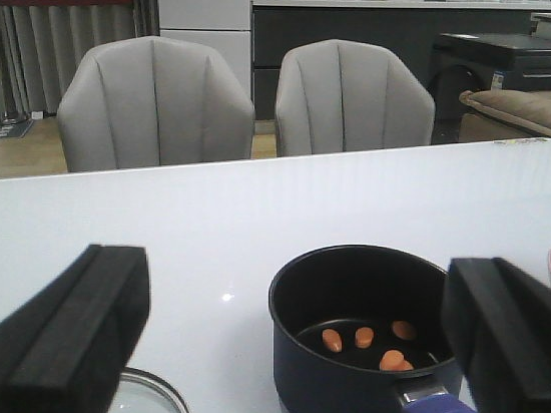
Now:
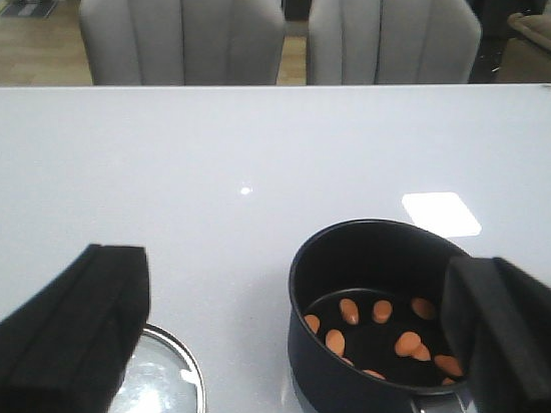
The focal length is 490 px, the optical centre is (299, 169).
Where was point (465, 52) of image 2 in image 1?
[423, 124]
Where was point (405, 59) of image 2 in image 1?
[369, 135]
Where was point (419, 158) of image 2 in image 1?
[388, 207]
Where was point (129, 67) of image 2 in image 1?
[106, 164]
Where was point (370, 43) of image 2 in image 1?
[335, 123]
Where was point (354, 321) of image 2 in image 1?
[337, 348]
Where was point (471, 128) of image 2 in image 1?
[434, 180]
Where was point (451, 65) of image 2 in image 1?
[412, 137]
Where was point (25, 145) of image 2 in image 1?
[5, 225]
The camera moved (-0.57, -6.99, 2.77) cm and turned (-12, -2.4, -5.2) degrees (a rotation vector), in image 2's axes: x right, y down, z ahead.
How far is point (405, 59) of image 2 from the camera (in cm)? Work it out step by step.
Match in image 1: (369, 135)
Lens distortion: small
With the camera's turn undone = (369, 135) rotated by (12, 2.4, 5.2) degrees = (401, 36)
Parallax in y = 36 - 59 = -23 px
Pixels from centre = 36 - 169 = -133 px
Depth = (focal length * move down - pixels from centre * move ahead) / parallax = (490 * (-6.99) - (-133) * 2.77) / (-23) = (-3425.1 - (-368.41)) / (-23) = -3056.69 / (-23) = 132.9 cm
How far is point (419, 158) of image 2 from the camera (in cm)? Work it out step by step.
Match in image 1: (388, 207)
Lens distortion: small
With the camera's turn undone = (388, 207) rotated by (12, 2.4, 5.2) degrees = (411, 113)
Parallax in y = 113 - 158 = -45 px
Pixels from centre = 113 - 169 = -56 px
Depth = (focal length * move down - pixels from centre * move ahead) / parallax = (490 * (-6.99) - (-56) * 2.77) / (-45) = (-3425.1 - (-155.12)) / (-45) = -3269.98 / (-45) = 72.7 cm
